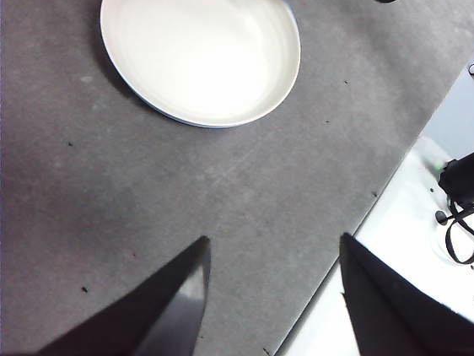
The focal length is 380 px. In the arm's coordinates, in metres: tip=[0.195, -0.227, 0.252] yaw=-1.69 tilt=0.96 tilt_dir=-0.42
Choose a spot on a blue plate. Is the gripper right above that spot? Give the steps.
Blue plate: at (198, 121)
Spot straight below the gripper: (166, 330)
Offset right in the picture ≈ -0.001 m
Offset up in the picture ≈ 0.182 m
Picture right, in the arm's axes = (cos(yaw), sin(yaw)) = (cos(-1.69), sin(-1.69)) = (-0.119, -0.993)
Picture up, in the arm's axes = (-sin(yaw), cos(yaw)) = (0.993, -0.119)
Move = offset right · picture right + offset up · picture up = -0.001 · (-0.119, -0.993) + 0.182 · (0.993, -0.119) = (0.181, -0.021) m
Target = tip + move = (0.195, -0.227) + (0.181, -0.021) = (0.376, -0.248) m
Distance to move = √(0.181² + (-0.021)²) = 0.182 m
Lined up (within 0.02 m)? 0.182 ≥ 0.02, so no
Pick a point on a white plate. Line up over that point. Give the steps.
White plate: at (198, 35)
Spot straight below the gripper: (166, 330)
Offset right in the picture ≈ -0.011 m (as if seen from straight overhead; perspective puts the point's pixel right of the landing spot)
Offset up in the picture ≈ 0.305 m
Picture right, in the arm's axes = (cos(yaw), sin(yaw)) = (cos(-1.69), sin(-1.69)) = (-0.119, -0.993)
Picture up, in the arm's axes = (-sin(yaw), cos(yaw)) = (0.993, -0.119)
Move = offset right · picture right + offset up · picture up = -0.011 · (-0.119, -0.993) + 0.305 · (0.993, -0.119) = (0.304, -0.025) m
Target = tip + move = (0.195, -0.227) + (0.304, -0.025) = (0.499, -0.252) m
Distance to move = √(0.304² + (-0.025)²) = 0.305 m
Lined up before moving (within 0.02 m)? 0.305 ≥ 0.02, so no
